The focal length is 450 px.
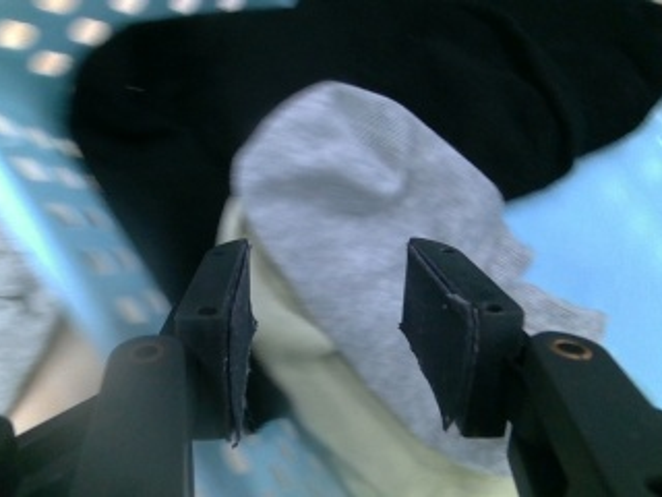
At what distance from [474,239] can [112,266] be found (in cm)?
12.1

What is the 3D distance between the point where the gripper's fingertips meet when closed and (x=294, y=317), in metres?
0.044

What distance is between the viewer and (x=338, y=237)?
0.156m

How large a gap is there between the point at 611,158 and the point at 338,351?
13.0 cm

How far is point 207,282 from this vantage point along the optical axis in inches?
3.18

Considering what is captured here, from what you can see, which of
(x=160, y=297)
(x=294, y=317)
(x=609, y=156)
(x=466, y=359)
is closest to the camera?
(x=466, y=359)

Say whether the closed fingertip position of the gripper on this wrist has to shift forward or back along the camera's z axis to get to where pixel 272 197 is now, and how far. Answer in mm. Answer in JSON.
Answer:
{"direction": "forward", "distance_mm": 30}

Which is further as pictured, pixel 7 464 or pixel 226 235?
pixel 226 235

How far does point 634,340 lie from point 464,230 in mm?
83

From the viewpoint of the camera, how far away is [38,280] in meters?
0.158

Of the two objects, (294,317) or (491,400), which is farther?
(294,317)

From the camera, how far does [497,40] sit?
166mm

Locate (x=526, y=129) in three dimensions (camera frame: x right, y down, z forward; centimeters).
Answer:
(6.7, -4.1, 16.2)

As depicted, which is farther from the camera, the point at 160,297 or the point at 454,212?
the point at 454,212

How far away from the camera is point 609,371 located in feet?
0.212

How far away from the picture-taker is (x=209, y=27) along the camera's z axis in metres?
0.155

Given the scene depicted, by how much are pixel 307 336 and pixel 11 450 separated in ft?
0.346

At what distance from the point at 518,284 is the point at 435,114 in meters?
0.069

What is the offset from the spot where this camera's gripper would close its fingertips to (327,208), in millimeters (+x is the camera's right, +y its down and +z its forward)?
(1, -20, 39)

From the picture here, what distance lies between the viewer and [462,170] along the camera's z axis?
0.164 metres

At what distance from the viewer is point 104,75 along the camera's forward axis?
13.2 cm

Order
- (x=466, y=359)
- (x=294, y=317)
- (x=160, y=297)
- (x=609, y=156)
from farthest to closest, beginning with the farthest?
(x=609, y=156) → (x=294, y=317) → (x=160, y=297) → (x=466, y=359)

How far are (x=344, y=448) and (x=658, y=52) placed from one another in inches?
6.95

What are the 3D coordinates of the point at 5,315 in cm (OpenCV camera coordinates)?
(-12.7, 2.6, 16.3)

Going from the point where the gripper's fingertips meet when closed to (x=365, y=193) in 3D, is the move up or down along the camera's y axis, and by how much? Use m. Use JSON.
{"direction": "up", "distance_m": 0.025}

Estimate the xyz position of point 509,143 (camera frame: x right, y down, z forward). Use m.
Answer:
(0.062, -0.036, 0.162)

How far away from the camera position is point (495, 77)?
16.2 centimetres
